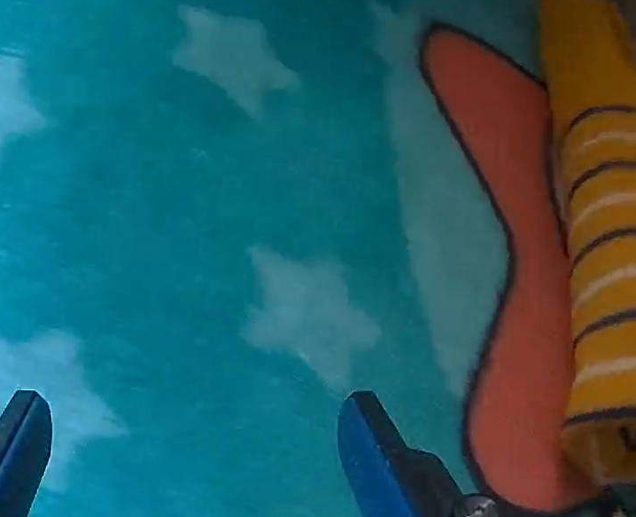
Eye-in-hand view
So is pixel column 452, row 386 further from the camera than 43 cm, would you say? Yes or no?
No
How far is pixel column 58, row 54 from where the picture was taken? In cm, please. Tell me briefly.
Pixel column 58, row 54 has a depth from the camera of 19.4 cm.
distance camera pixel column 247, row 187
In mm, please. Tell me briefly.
Pixel column 247, row 187 lies at roughly 217 mm from the camera.
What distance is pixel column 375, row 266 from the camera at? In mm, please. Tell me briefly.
The distance between the lens and pixel column 375, row 266 is 236 mm.
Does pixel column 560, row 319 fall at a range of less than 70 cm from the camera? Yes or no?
Yes
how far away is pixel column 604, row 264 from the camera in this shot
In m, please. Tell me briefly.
Pixel column 604, row 264 is at a depth of 0.263 m.
